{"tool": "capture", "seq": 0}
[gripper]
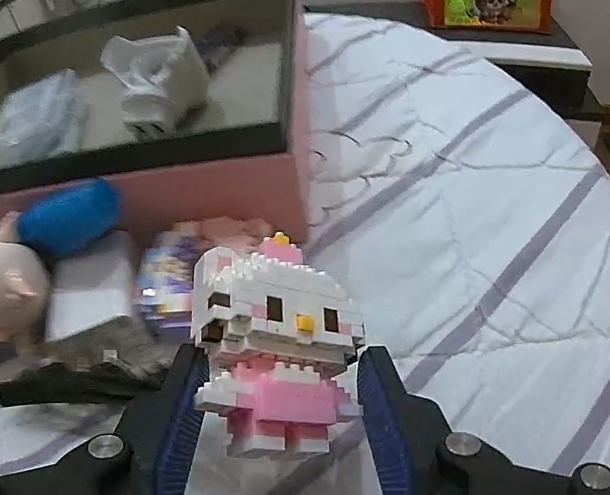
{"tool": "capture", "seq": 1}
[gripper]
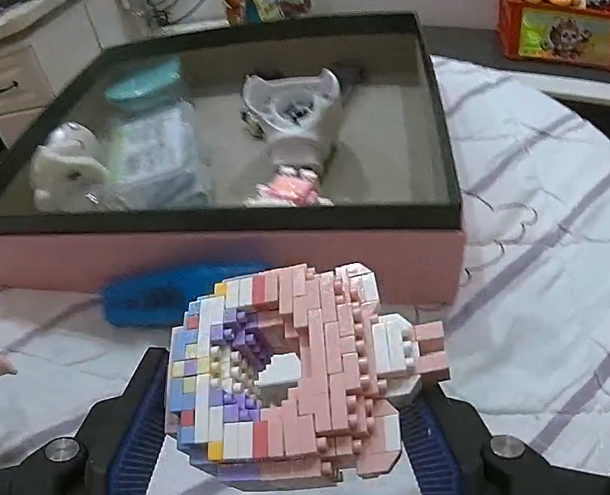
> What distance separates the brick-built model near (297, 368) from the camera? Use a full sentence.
The brick-built model near (297, 368) lies at roughly 9.6 centimetres from the camera.
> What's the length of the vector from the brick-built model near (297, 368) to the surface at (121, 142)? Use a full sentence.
Taking depth into account, the brick-built model near (297, 368) and the surface at (121, 142) are 24.3 centimetres apart.
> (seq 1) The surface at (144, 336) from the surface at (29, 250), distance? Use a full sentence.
The vector from the surface at (144, 336) to the surface at (29, 250) has a length of 8.3 centimetres.
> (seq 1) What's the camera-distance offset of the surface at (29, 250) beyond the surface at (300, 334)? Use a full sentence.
Measured from the camera, the surface at (29, 250) sits behind the surface at (300, 334) by 12.6 centimetres.
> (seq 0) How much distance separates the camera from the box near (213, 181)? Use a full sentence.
Looking through the camera, the box near (213, 181) is about 17.4 centimetres away.
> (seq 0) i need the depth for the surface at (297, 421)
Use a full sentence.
Seen from the camera, the surface at (297, 421) lies at a depth of 9.9 centimetres.
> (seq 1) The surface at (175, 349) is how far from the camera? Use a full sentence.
Measured from the camera, the surface at (175, 349) is 10.2 centimetres away.
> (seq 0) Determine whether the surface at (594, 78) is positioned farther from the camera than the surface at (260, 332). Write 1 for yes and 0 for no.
1
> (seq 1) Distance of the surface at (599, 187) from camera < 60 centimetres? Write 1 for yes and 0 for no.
1
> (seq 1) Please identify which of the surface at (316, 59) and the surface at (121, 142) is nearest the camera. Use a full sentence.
Of the surface at (316, 59) and the surface at (121, 142), nearest the camera position is the surface at (121, 142).
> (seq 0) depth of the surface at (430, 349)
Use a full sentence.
From the lens, the surface at (430, 349) is about 15.7 centimetres away.
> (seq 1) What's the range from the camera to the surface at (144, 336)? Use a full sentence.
The camera is separated from the surface at (144, 336) by 22.0 centimetres.
